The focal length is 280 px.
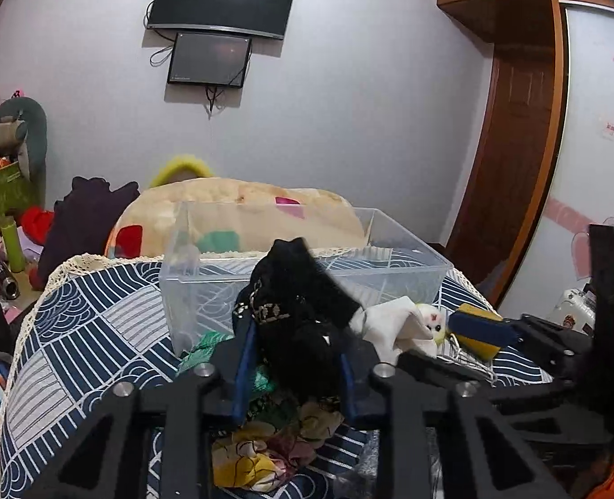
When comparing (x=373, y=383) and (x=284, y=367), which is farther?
(x=284, y=367)

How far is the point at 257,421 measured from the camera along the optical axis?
0.12 metres

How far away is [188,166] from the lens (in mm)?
1357

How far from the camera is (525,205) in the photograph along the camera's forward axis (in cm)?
152.0

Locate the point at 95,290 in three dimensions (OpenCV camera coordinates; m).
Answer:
(-0.229, 0.045, 0.231)

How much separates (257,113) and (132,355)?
146.3cm

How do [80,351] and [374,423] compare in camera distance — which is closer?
[374,423]

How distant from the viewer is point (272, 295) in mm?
109

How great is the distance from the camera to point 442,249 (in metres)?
2.37

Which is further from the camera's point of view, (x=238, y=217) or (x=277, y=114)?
(x=277, y=114)

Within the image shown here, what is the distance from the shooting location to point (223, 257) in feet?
1.11

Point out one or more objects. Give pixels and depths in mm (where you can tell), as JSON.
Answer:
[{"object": "yellow-patterned cloth", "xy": [260, 452], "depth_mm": 116}, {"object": "clear bin", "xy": [407, 269]}, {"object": "black garment", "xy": [295, 305], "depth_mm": 106}, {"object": "blue patterned bedspread", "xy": [85, 318], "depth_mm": 195}]

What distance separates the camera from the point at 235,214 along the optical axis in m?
0.32

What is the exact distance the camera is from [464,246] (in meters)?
2.12

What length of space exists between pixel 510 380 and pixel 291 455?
0.23 metres

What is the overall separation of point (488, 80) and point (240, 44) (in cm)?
206.1

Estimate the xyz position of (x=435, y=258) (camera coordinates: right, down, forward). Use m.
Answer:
(0.134, 0.009, 0.264)

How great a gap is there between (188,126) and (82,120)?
2.117 feet
